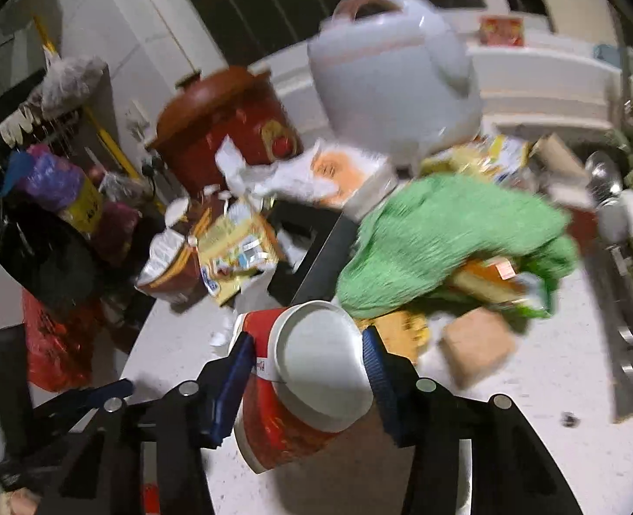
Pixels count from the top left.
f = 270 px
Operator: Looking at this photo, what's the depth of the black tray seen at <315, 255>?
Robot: 224mm
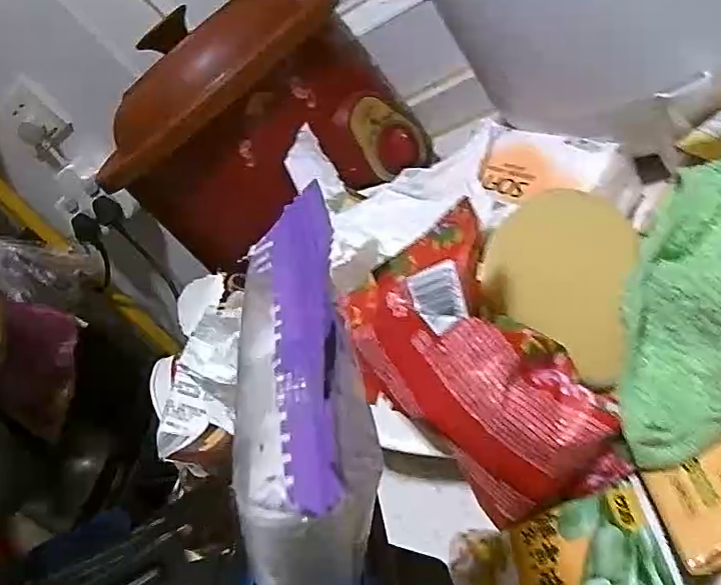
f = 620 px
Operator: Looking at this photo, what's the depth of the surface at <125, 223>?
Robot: 718mm
